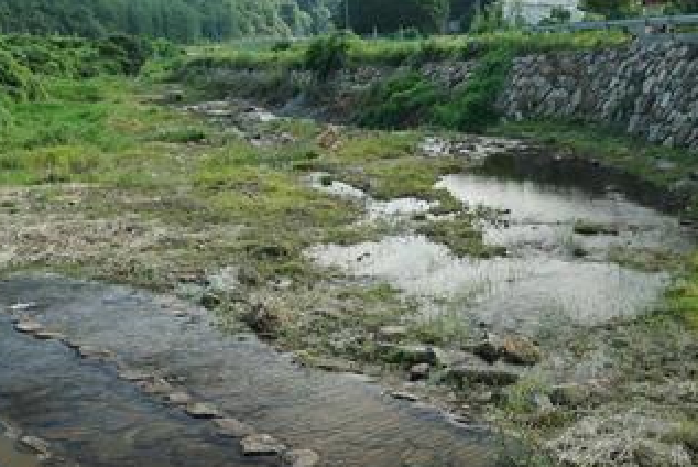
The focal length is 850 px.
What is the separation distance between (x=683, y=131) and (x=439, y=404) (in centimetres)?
1669

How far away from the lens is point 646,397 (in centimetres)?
809

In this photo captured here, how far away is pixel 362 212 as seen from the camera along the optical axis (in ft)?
57.5

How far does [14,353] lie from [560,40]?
83.8ft

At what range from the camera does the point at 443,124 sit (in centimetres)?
3323

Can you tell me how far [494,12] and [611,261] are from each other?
112 ft

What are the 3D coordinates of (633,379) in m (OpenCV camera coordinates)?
(2.83, 1.45, 8.55)

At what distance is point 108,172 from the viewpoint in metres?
22.2

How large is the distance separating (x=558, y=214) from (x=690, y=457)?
1044 centimetres

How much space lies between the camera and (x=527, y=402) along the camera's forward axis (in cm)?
815

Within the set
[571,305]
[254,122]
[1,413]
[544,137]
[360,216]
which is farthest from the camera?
[254,122]

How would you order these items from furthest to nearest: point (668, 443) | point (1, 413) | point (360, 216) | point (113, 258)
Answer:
1. point (360, 216)
2. point (113, 258)
3. point (1, 413)
4. point (668, 443)

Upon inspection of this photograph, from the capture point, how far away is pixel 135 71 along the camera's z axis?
221ft

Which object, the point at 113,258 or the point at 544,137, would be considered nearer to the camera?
the point at 113,258

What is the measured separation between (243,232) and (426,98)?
70.7 ft

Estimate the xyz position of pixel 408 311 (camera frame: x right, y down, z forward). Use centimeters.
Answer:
(77, 99, 1104)

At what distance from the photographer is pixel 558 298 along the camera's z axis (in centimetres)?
1149

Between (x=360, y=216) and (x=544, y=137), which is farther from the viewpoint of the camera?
(x=544, y=137)

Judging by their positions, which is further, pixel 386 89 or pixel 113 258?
pixel 386 89

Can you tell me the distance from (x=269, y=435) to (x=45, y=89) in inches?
1516

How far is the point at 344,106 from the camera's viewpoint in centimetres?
4049

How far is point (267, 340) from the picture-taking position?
10.5 metres

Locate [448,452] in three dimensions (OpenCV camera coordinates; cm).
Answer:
(86, 188, 748)
